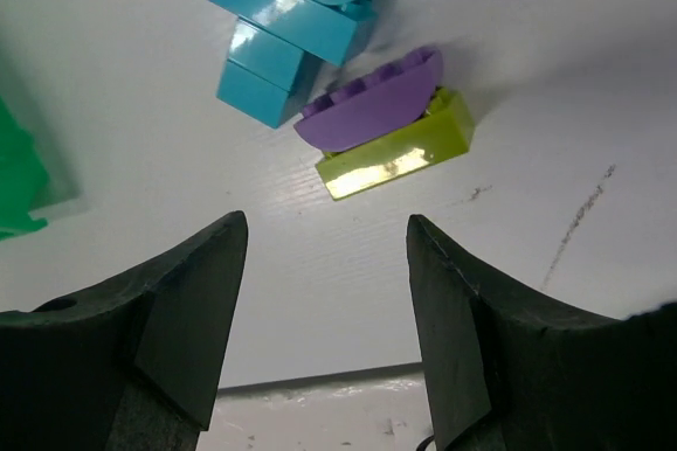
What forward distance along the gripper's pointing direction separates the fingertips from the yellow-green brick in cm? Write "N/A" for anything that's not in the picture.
4.2 centimetres.
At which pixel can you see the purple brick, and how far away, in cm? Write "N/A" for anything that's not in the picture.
(373, 101), 17.9 centimetres
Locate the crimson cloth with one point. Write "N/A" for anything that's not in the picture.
N/A
